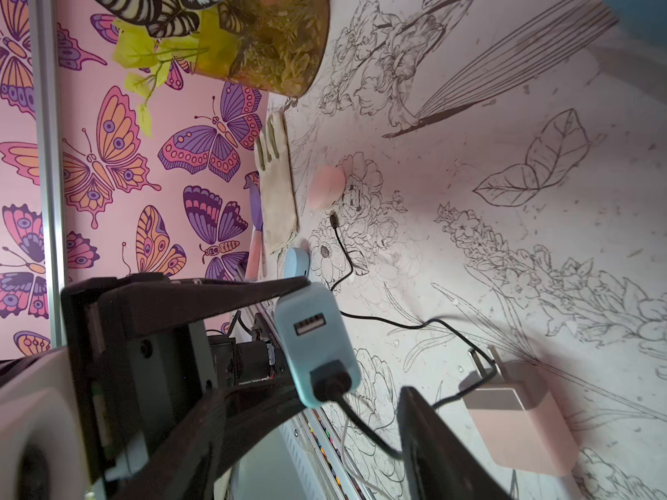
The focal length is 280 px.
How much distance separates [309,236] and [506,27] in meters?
0.297

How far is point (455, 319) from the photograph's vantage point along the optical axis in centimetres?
22.7

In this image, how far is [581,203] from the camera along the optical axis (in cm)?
16.8

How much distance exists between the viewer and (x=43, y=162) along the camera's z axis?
1.539ft

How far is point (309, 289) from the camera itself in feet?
0.380

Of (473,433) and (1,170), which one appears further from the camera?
(1,170)

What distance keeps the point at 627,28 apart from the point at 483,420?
0.211 metres

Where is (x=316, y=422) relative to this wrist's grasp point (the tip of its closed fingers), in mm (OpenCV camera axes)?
(-18, 175, 299)

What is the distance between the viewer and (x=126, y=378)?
10.6 cm

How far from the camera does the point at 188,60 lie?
362 millimetres

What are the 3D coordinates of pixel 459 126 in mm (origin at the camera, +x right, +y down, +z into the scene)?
(97, -90, 227)

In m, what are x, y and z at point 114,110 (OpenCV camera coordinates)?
(-0.440, -0.260, 0.520)

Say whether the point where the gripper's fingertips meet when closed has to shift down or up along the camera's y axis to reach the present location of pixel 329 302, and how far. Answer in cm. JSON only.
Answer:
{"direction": "up", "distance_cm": 3.0}

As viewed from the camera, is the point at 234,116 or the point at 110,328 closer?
the point at 110,328

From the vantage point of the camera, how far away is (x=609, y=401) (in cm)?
15.8

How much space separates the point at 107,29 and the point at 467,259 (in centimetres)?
69.8

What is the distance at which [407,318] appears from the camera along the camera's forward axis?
0.267 meters

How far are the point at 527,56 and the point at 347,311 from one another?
263mm

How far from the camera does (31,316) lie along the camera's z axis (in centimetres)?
55.4

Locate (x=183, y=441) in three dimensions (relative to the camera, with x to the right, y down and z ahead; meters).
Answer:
(-0.038, 0.045, 0.068)

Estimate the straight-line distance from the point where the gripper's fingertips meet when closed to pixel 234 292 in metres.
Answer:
0.056

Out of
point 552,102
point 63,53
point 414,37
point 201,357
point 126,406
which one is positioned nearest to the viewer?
point 126,406

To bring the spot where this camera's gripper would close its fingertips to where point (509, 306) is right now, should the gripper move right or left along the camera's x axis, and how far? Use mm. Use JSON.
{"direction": "right", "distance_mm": 122}

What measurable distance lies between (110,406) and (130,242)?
63.4 cm

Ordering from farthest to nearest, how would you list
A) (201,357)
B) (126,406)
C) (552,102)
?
(552,102), (201,357), (126,406)

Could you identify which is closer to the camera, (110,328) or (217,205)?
(110,328)

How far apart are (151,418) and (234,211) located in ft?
2.129
